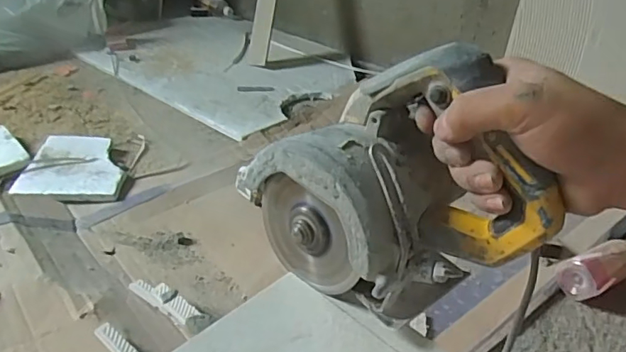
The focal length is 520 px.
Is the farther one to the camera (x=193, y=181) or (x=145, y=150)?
(x=145, y=150)

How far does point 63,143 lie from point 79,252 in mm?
360

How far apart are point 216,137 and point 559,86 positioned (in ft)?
3.458

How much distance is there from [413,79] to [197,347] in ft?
0.696

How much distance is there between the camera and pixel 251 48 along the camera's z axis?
5.387 ft

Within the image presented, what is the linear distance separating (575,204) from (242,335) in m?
0.215

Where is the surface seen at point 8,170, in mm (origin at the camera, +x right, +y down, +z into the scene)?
(-620, -11, 1055)

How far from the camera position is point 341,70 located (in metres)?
1.572

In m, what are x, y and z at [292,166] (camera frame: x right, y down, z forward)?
(-0.013, -0.006, 0.329)

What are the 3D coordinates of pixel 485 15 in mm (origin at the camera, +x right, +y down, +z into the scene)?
(443, -412, 1330)

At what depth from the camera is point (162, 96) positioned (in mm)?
1392

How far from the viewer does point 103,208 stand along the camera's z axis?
995 mm

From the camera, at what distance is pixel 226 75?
1497mm

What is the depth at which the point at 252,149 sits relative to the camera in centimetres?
121.7

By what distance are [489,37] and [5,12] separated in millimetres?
1339

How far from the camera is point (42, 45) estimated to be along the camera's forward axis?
1.567 m

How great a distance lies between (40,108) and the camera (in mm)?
1312

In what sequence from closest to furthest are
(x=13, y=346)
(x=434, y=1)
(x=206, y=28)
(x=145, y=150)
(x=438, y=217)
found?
1. (x=438, y=217)
2. (x=13, y=346)
3. (x=145, y=150)
4. (x=434, y=1)
5. (x=206, y=28)

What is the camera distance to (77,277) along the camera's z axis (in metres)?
0.796

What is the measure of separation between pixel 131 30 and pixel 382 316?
1.662 metres

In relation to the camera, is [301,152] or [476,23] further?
[476,23]

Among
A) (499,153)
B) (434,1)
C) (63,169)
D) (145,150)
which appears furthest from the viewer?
(434,1)

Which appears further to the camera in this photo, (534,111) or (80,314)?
(80,314)
